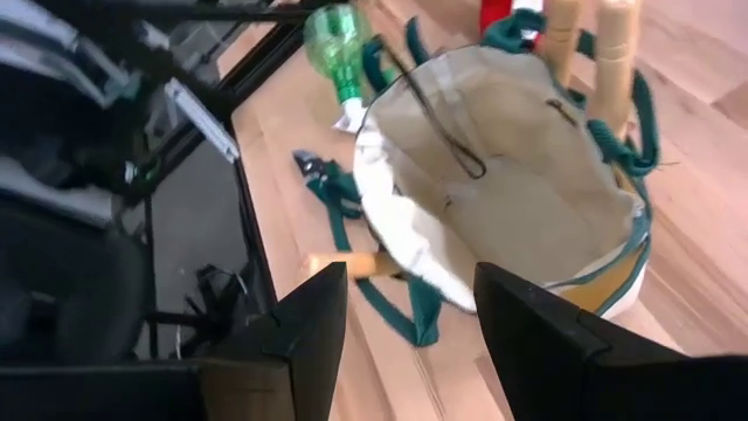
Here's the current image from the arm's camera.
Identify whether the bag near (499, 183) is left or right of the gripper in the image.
right

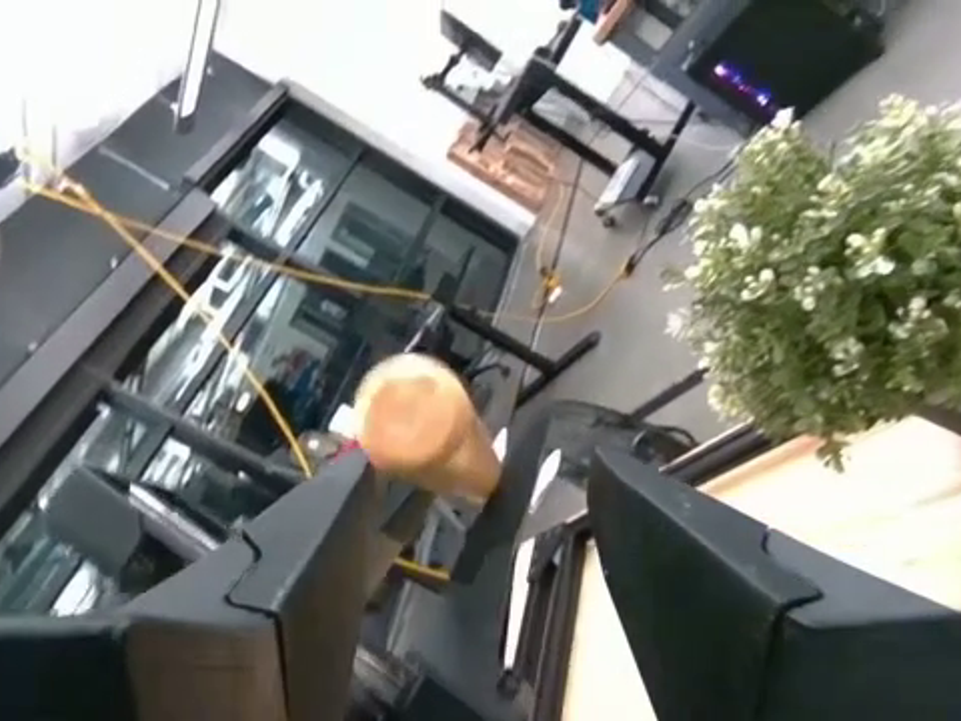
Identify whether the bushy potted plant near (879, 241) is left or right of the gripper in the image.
right

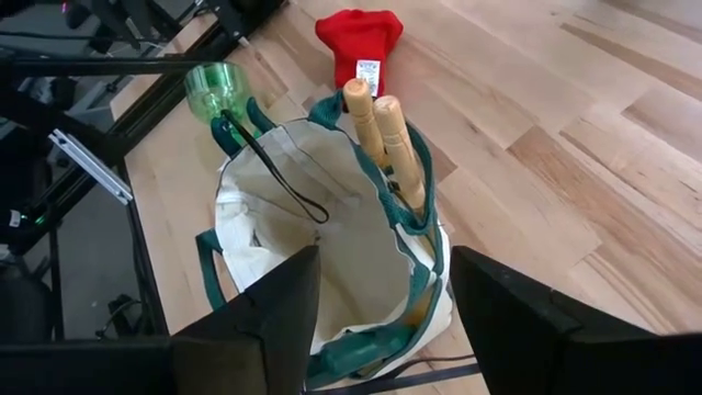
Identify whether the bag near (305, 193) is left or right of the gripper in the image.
left

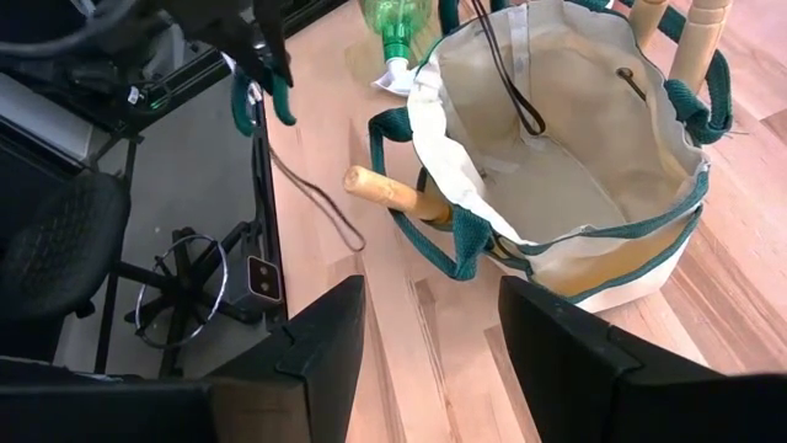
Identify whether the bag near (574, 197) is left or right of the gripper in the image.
right

